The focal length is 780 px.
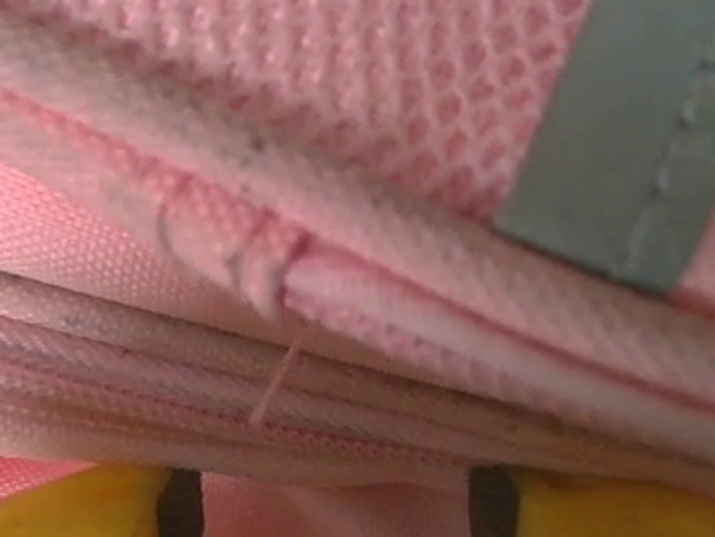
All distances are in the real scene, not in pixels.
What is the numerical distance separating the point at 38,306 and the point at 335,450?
36 millimetres

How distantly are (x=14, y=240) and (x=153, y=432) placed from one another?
1.04 inches

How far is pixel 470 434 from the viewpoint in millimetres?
84

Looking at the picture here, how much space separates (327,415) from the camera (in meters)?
0.085

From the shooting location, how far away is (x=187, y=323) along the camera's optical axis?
83 millimetres

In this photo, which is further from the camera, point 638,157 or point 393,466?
point 393,466

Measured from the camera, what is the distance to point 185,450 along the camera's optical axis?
0.089 meters

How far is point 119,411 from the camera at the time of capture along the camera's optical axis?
8.7cm

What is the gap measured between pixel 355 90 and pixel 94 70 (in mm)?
19

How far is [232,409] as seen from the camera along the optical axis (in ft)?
0.280

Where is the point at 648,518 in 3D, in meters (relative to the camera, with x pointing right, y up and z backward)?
(0.026, -0.023, -0.074)

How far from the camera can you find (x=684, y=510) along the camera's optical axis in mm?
75

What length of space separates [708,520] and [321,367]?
0.125ft

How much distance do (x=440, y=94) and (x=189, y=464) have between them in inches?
2.09

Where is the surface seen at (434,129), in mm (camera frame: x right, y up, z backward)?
(6, 10, -58)

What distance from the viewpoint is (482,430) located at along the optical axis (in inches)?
3.26

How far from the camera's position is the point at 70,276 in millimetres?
79

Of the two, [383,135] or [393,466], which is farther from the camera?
[393,466]

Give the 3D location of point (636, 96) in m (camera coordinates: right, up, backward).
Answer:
(0.021, 0.013, -0.059)

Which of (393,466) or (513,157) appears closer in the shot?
(513,157)
